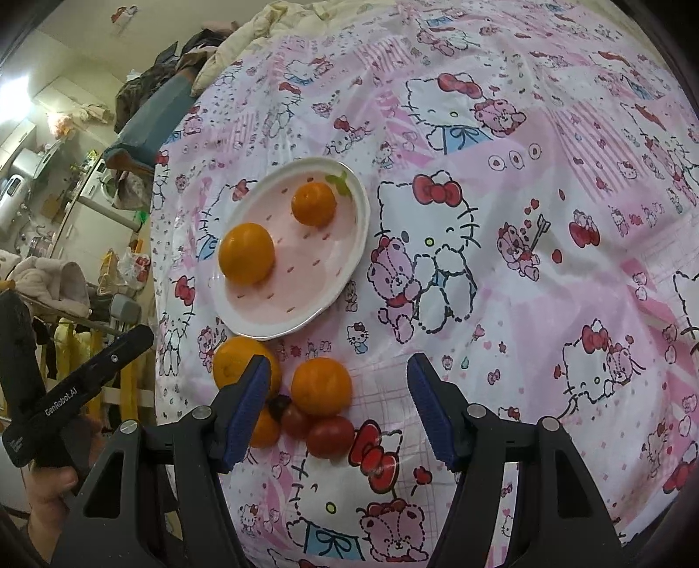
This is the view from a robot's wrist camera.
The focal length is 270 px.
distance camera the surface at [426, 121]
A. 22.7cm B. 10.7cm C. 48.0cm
A. 22.7cm
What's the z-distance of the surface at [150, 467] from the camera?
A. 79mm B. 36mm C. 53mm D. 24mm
C. 53mm
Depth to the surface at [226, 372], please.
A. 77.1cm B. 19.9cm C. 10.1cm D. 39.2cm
B. 19.9cm
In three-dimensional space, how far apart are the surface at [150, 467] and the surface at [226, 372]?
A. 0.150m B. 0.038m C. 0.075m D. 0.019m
A. 0.150m
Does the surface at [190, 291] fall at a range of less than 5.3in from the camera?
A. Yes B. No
B. No
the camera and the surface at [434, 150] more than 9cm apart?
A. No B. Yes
B. Yes
